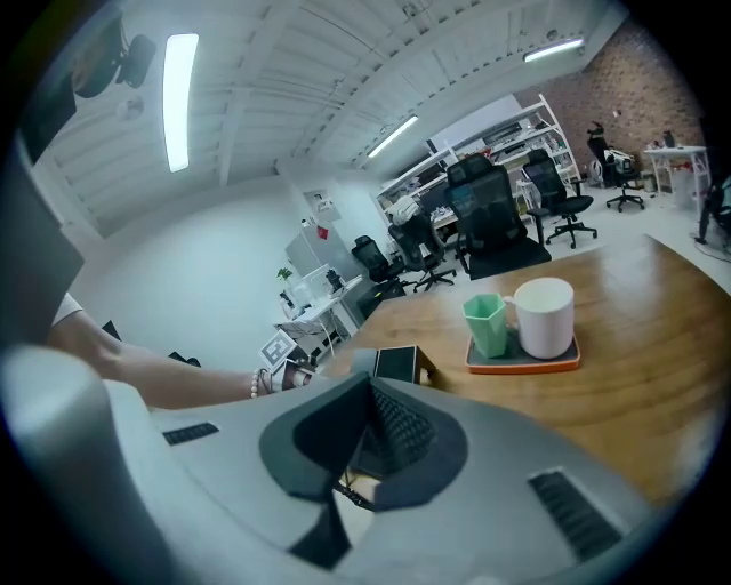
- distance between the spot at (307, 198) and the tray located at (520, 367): 2.80 m.
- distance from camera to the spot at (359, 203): 3.14 m.
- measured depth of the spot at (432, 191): 2.55 m.
